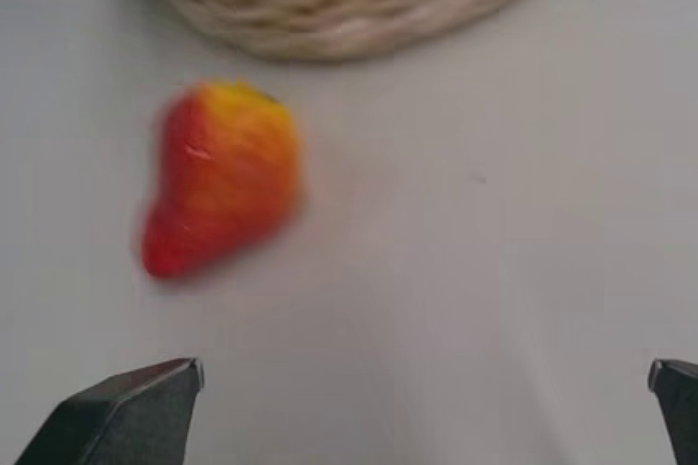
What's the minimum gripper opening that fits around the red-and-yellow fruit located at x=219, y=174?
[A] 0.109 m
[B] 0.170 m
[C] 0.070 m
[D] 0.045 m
[D]

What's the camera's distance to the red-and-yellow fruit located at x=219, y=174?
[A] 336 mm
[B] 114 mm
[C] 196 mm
[C]

